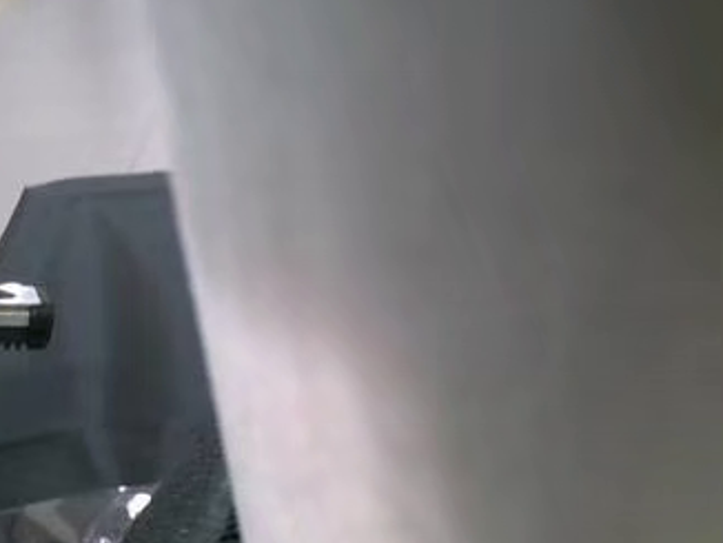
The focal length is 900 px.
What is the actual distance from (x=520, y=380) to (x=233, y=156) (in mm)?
22

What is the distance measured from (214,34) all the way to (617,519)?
0.04 m

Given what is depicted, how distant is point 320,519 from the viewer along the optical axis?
2.49 inches

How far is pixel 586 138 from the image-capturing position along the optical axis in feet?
0.15

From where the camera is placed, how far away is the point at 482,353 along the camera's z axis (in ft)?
0.17

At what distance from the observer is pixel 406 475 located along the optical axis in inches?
2.29

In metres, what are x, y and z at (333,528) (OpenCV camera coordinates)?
(-0.002, 0.018, 0.063)

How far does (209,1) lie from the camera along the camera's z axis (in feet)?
0.17

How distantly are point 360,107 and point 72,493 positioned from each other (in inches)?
10.72

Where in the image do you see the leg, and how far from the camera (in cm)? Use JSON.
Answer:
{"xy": [613, 222], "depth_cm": 4.6}

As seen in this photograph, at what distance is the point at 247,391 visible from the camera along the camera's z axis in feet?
0.21

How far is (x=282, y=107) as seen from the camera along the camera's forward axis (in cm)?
5.1

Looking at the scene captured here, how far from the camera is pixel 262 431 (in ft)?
0.21

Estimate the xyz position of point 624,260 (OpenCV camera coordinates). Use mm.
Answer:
(14, -1, 47)

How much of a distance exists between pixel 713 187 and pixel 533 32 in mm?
12
